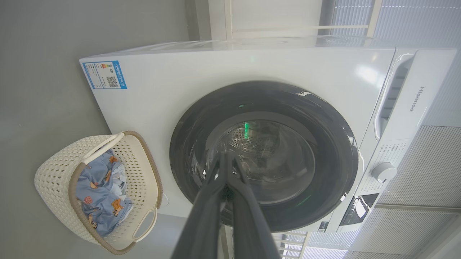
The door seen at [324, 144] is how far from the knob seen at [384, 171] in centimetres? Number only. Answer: 17.6
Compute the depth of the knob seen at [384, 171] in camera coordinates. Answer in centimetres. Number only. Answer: 40.8
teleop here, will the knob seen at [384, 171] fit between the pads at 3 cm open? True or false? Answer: false
